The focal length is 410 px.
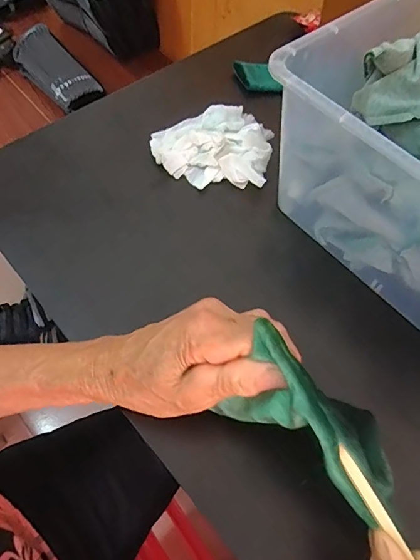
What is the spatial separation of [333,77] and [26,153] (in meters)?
0.297

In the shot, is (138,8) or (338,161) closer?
(338,161)

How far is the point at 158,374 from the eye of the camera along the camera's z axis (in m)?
0.228

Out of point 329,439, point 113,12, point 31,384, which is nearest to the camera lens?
point 329,439

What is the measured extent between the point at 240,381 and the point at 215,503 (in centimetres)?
16.2

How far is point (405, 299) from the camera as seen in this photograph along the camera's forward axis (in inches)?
12.95

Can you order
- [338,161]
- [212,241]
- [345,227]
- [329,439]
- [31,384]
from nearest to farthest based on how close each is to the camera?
[329,439] → [31,384] → [338,161] → [345,227] → [212,241]

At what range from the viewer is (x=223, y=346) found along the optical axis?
0.222m

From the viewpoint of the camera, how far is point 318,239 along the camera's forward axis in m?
0.371

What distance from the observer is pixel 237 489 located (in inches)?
13.02

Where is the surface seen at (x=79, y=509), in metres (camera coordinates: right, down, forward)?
(-0.141, 0.248, 0.441)

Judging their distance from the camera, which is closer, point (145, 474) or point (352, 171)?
point (352, 171)

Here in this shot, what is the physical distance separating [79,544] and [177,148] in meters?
0.429

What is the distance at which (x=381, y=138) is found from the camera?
23.7 cm

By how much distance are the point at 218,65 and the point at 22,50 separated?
0.491m

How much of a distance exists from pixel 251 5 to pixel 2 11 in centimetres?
57.5

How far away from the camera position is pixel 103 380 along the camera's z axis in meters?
0.249

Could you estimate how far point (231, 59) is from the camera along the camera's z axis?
0.494 meters

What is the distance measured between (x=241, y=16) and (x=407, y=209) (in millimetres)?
515

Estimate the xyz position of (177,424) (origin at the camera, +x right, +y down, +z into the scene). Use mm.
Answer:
(-27, 119, 337)

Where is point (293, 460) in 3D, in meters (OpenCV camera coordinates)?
(0.068, 0.147, 0.333)

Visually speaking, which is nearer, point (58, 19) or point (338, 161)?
point (338, 161)

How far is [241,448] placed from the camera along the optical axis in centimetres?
34.0
